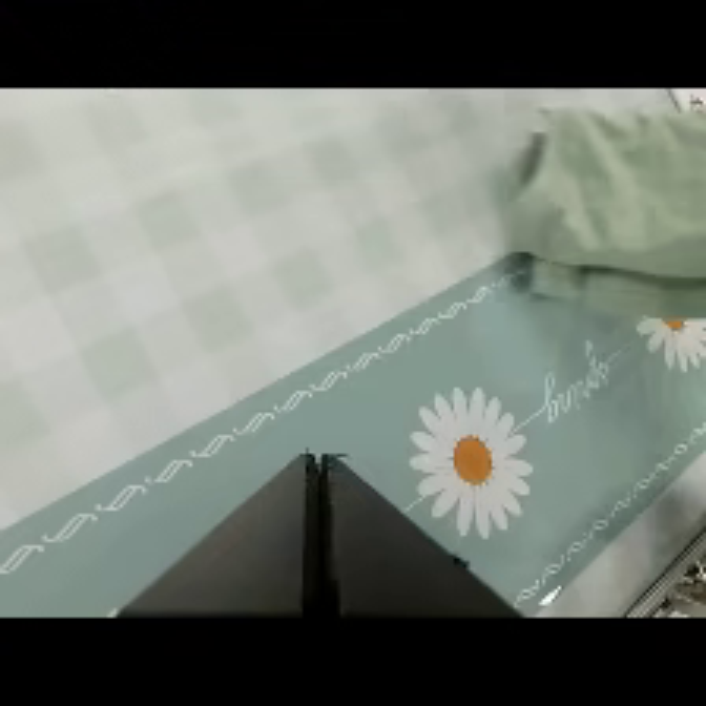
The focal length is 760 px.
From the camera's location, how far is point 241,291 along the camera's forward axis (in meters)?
0.546

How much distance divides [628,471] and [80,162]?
529mm

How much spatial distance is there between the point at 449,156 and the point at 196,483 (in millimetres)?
372

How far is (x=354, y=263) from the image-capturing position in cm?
59.9

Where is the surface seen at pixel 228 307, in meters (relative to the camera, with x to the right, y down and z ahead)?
(-0.072, -0.041, 0.538)

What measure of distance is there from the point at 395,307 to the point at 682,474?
1.116 ft

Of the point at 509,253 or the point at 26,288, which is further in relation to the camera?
the point at 509,253

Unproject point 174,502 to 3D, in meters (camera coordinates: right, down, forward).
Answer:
(-0.099, 0.089, 0.488)

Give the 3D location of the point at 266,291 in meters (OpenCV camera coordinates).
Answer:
(-0.046, -0.054, 0.556)

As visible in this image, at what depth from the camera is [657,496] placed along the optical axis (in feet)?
2.289

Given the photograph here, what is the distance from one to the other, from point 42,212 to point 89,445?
6.14 inches

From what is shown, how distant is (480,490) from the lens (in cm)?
60.5

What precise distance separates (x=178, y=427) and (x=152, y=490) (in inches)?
1.75

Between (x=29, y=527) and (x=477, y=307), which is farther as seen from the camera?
(x=477, y=307)

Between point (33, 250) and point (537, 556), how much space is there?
1.462ft

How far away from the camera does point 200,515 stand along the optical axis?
1.620 feet

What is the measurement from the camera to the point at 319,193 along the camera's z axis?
0.599 metres

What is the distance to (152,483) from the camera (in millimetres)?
484

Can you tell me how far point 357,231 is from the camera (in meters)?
0.607

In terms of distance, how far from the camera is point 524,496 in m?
0.625

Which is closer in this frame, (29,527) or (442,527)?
(29,527)
